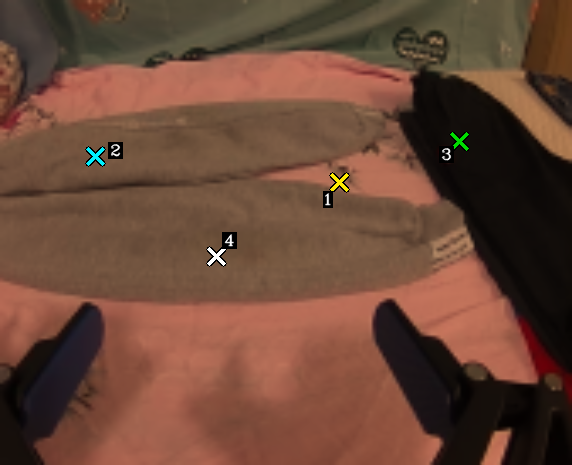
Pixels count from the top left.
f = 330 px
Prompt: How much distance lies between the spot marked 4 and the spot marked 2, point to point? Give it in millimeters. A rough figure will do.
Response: 229 mm

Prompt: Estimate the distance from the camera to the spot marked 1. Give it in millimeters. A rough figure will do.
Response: 423 mm

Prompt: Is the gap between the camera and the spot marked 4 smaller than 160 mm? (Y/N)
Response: N

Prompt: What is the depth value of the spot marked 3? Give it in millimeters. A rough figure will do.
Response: 424 mm

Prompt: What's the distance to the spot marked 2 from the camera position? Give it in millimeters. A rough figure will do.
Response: 369 mm

